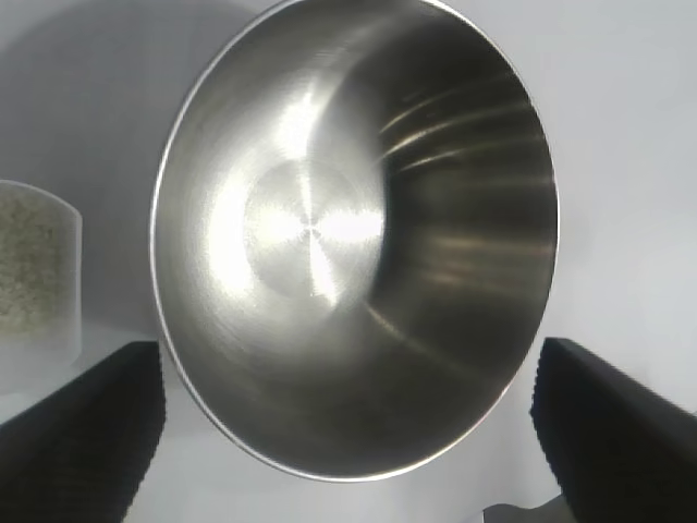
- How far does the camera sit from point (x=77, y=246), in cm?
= 27.2
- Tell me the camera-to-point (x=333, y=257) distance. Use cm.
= 33.0
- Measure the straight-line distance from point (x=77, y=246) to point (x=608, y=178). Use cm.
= 36.5
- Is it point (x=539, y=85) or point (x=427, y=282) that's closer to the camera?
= point (x=427, y=282)
